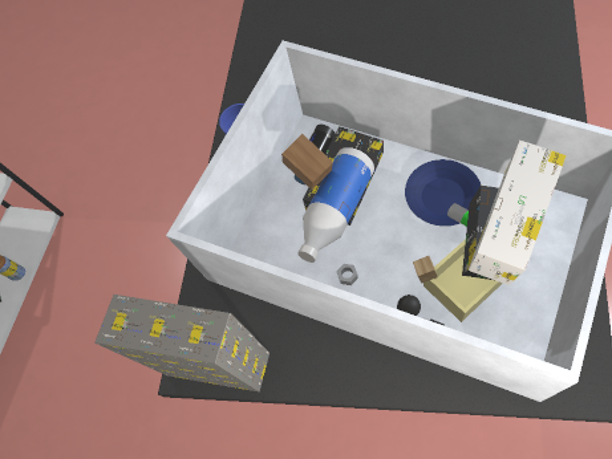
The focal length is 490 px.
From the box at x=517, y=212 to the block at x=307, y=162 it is 33.4 cm.
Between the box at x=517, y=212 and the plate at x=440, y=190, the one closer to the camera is the box.
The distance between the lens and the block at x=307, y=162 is 79.7 cm.
